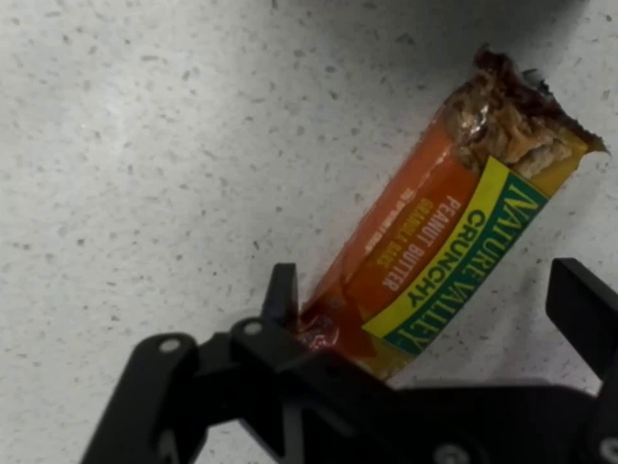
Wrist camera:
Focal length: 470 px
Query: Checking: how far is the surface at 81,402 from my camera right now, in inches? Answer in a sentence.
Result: I'd say 7.2 inches.
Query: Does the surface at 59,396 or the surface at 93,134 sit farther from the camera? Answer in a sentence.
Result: The surface at 59,396 is the farther one.
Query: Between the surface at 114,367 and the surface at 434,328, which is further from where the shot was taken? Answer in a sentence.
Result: It would be the surface at 114,367.
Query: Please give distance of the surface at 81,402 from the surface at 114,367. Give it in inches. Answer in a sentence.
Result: My estimate is 0.8 inches.
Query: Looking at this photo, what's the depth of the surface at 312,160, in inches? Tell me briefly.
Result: 6.2 inches.
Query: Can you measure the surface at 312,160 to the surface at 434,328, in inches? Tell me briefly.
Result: 2.7 inches or so.
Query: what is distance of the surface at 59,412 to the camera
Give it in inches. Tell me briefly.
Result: Looks like 7.3 inches.
